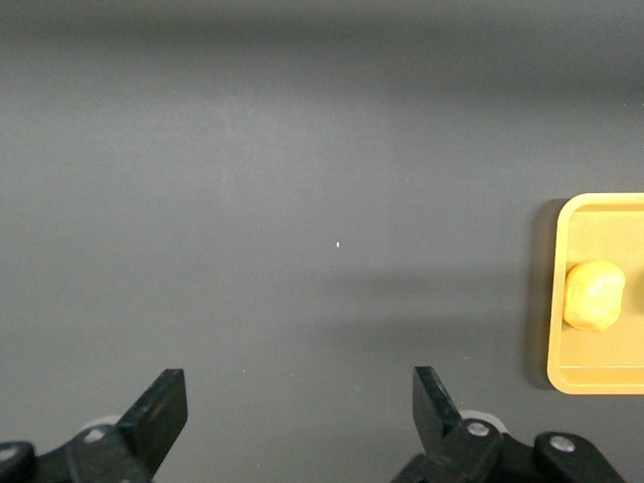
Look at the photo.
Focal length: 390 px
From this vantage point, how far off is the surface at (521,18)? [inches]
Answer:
18.7 inches
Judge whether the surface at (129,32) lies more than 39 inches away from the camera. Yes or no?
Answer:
No
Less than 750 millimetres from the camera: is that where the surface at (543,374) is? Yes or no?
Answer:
Yes
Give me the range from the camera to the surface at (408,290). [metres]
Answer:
0.523 metres
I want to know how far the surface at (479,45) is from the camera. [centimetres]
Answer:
47.9 centimetres
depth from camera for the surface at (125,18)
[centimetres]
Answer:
48.1 centimetres
